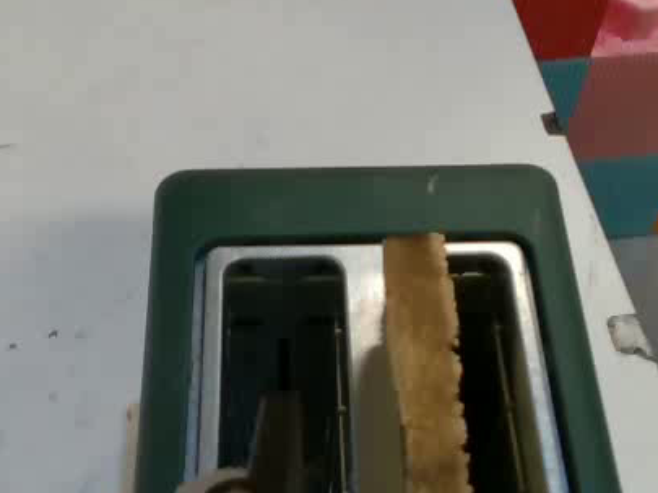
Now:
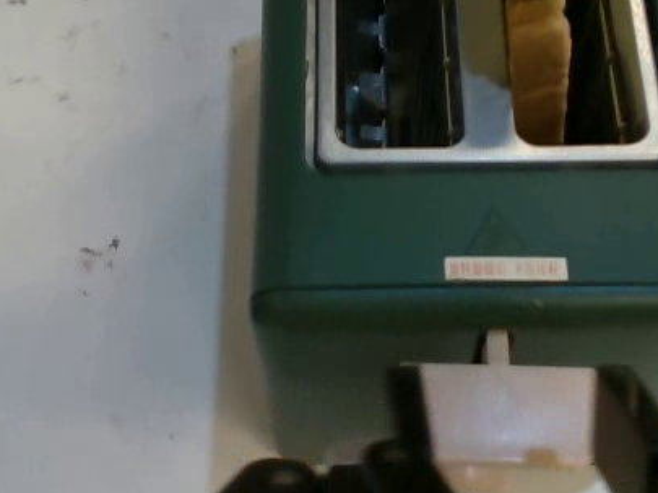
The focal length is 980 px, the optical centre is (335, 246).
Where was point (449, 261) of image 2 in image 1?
out of view
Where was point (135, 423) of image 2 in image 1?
out of view
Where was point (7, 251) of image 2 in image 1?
out of view
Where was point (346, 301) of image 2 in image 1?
out of view
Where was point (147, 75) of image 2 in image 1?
[27, 447]
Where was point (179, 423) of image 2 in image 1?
out of view
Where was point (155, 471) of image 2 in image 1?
out of view
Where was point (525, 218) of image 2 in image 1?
out of view
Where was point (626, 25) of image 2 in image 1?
out of view
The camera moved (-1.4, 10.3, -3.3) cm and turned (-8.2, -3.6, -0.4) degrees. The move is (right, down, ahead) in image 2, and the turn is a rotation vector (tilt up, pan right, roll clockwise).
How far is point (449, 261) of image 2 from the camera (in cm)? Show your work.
In image 1: out of view, so can't triangulate
Depth by eye ≈ 24.4 cm
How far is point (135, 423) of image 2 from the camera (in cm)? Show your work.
In image 1: out of view, so can't triangulate
Depth by eye ≈ 38.8 cm
